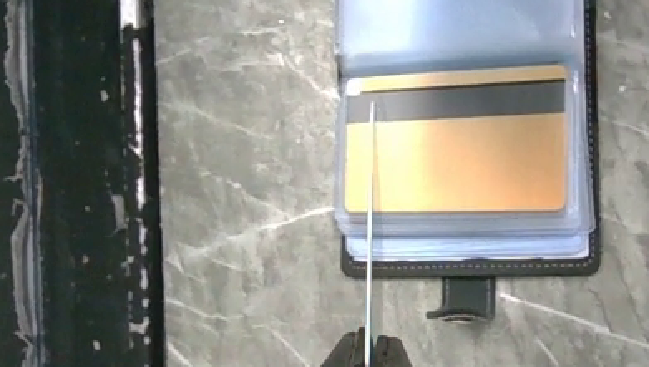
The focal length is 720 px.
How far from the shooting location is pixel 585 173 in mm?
263

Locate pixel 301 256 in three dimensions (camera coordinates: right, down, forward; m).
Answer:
(-0.010, 0.032, 0.313)

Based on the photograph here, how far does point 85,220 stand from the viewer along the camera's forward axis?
0.356 metres

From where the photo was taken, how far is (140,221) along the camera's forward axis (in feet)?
1.132

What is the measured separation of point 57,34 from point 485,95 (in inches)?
8.47

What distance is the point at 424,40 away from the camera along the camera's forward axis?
28.5 cm

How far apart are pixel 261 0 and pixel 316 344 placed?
15.2 centimetres

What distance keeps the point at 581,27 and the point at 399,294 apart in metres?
0.126

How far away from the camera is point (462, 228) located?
27.3cm

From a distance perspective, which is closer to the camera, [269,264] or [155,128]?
[269,264]

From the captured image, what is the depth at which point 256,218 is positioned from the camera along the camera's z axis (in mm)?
323

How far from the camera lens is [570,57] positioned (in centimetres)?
26.5

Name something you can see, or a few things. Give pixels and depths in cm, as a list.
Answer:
- thin pale credit card [369, 291]: 29.5 cm
- gold-tan credit card [462, 163]: 27.3 cm

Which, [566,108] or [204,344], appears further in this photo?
[204,344]

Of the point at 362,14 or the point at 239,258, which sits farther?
the point at 239,258

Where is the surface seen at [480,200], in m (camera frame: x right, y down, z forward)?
(0.059, 0.006, 0.268)

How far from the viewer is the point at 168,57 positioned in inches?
13.68

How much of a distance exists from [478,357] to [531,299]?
3.2 cm
